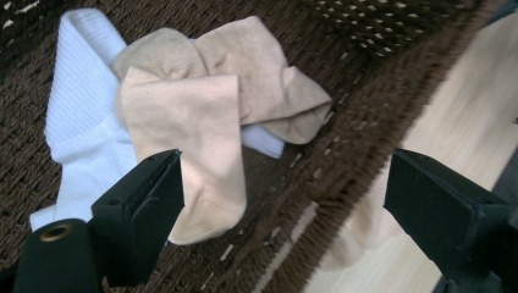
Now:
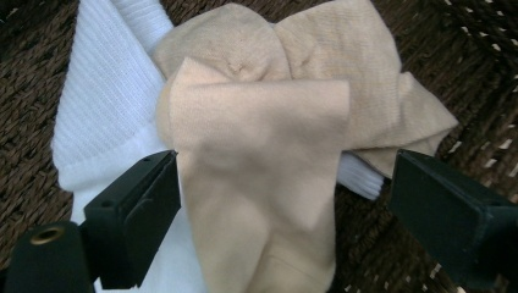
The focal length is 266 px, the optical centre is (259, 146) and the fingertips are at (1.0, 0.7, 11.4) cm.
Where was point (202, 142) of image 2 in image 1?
[145, 120]
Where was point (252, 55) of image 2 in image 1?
[177, 62]
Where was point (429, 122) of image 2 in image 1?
[307, 100]
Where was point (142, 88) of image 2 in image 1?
[105, 89]
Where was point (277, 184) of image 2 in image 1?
[199, 146]
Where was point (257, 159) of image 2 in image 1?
[183, 129]
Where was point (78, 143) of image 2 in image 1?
[63, 128]
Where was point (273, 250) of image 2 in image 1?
[205, 196]
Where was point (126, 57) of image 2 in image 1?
[92, 69]
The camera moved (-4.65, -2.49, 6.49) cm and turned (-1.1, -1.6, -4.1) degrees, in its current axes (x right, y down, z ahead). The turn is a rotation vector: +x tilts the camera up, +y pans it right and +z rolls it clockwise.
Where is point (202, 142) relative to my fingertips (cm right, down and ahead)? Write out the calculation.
In image 1: (145, 120)
Lens distortion: small
With the camera's turn undone = (145, 120) rotated by (1.1, 1.6, 4.1) degrees = (156, 107)
Disparity in x = 156 - 202 = -46 px
Pixels from centre = 156 - 259 = -103 px
Depth = (focal length × move right - pixels from centre × move ahead) / disparity = (266 × (-4.65) - (-103) × 6.49) / (-46) = (-1236.9 - (-668.47)) / (-46) = -568.43 / (-46) = 12.4 cm
Right of the camera = (x - centre x) × depth / focal length = (202 - 259) × 12.4 / 266 = -2.7 cm
Down from the camera = (y - centre y) × depth / focal length = (142 - 146) × 12.4 / 266 = -0.2 cm
Offset = (right, down, depth) - fingertips = (-2.7, -0.2, 12.4) - (1.0, 0.7, 11.4) = (-3.7, -0.9, 1.0) cm
Would closing now pinch that exact spot? maybe
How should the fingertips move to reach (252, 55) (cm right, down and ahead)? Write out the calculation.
In image 1: (177, 62)
Lens distortion: small
With the camera's turn undone = (177, 62) rotated by (1.1, 1.6, 4.1) degrees = (191, 52)
Disparity in x = 191 - 252 = -61 px
Pixels from centre = 191 - 259 = -68 px
Depth = (focal length × move right - pixels from centre × move ahead) / disparity = (266 × (-4.65) - (-68) × 6.49) / (-61) = (-1236.9 - (-441.32)) / (-61) = -795.58 / (-61) = 13.0 cm
Right of the camera = (x - centre x) × depth / focal length = (252 - 259) × 13.0 / 266 = -0.3 cm
Down from the camera = (y - centre y) × depth / focal length = (55 - 146) × 13.0 / 266 = -4.4 cm
Offset = (right, down, depth) - fingertips = (-0.3, -4.4, 13.0) - (1.0, 0.7, 11.4) = (-1.3, -5.1, 1.6) cm
Would closing now pinch that exact spot? no
